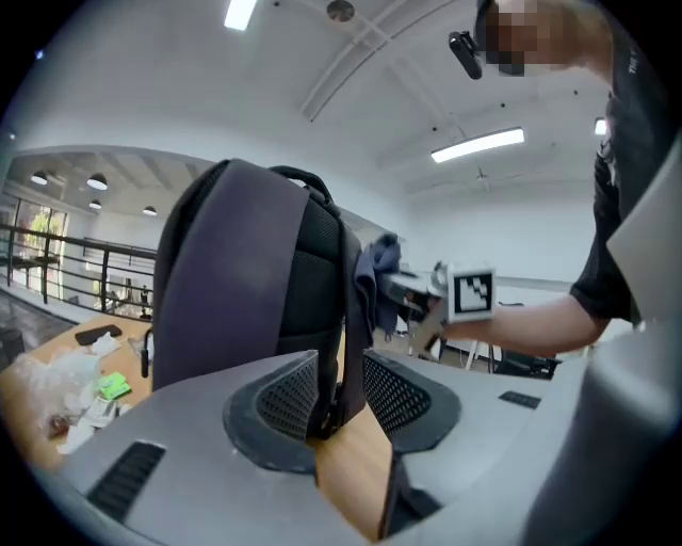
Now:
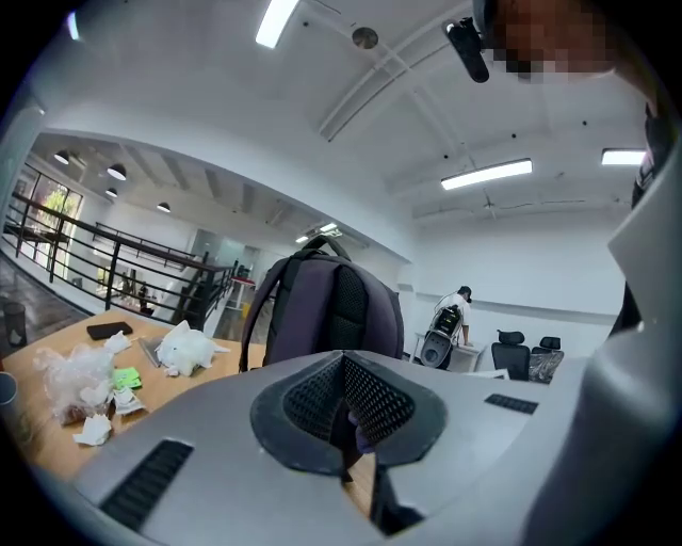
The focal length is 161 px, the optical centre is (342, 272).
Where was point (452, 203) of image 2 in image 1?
[444, 176]
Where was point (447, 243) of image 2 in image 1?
[441, 218]
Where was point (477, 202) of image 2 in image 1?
[470, 174]
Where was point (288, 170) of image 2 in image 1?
[271, 154]
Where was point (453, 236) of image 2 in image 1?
[447, 210]
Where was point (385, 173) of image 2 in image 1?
[373, 149]
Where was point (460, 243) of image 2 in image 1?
[455, 217]
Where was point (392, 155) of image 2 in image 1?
[379, 130]
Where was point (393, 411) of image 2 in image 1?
on the gripper
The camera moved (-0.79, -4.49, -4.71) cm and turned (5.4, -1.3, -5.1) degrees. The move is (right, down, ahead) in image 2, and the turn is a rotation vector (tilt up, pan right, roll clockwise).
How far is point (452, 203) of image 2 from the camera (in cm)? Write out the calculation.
Match in image 1: (444, 176)
Lens distortion: too large to triangulate
Estimated depth ≈ 276.6 cm
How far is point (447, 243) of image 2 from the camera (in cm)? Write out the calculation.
Match in image 1: (441, 218)
Lens distortion: too large to triangulate
Estimated depth ≈ 311.7 cm
